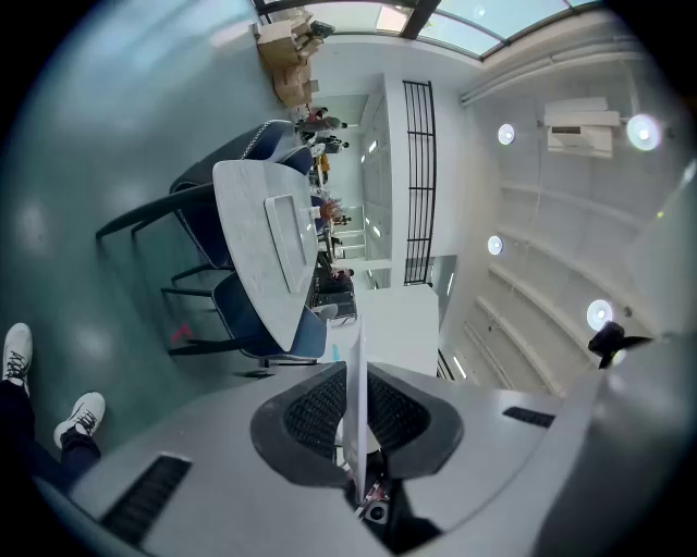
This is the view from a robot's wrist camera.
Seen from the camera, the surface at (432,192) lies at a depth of 12.8 ft.
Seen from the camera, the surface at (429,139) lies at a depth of 10.6 ft.
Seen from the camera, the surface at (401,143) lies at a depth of 10.8 ft.
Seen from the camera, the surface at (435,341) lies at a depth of 10.9 ft.
